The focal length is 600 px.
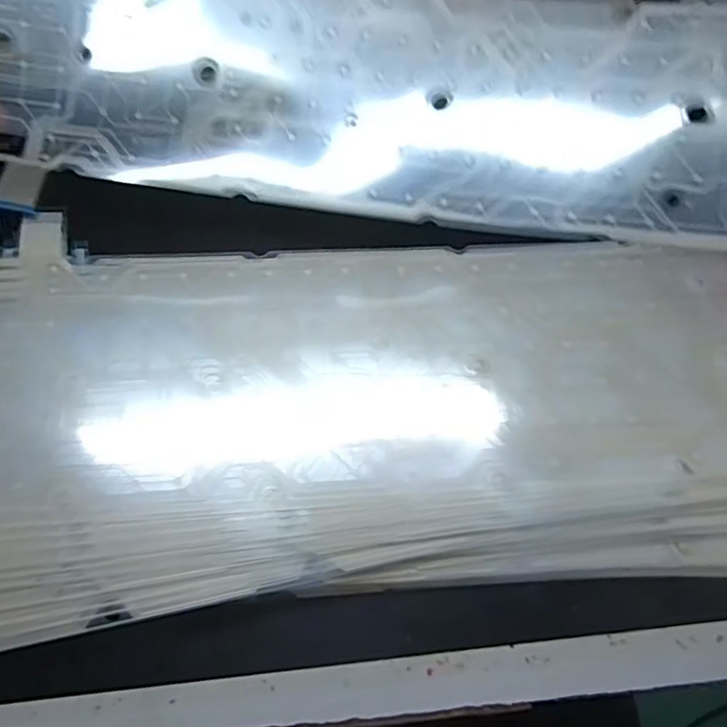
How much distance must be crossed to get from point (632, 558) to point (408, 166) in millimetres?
227

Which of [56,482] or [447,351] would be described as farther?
[447,351]

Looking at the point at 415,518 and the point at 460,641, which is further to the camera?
the point at 460,641

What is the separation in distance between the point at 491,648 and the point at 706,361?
177 millimetres

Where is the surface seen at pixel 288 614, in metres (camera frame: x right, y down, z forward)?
(-0.038, 0.123, 0.295)

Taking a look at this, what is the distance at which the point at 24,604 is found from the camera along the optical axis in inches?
9.67

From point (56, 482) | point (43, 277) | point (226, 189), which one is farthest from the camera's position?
point (226, 189)

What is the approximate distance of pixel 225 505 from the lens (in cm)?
26.3

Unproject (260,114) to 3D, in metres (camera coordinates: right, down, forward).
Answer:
(-0.056, -0.133, 0.312)

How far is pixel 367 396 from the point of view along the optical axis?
28.1 centimetres

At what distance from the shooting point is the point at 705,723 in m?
0.56

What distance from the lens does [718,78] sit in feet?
1.01

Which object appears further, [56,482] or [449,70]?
[449,70]

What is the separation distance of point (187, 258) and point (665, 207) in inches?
9.67

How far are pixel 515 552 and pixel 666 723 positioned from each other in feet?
1.37

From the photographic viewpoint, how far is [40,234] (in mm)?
287

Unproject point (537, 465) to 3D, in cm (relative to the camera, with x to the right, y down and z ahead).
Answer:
(7.9, 4.7, 28.4)

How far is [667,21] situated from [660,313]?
5.86 inches

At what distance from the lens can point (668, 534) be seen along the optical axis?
0.984ft

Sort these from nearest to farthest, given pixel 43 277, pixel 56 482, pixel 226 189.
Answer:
1. pixel 56 482
2. pixel 43 277
3. pixel 226 189

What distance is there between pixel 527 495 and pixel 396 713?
0.394 feet

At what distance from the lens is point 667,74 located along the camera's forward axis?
31.3 centimetres

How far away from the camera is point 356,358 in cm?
28.6
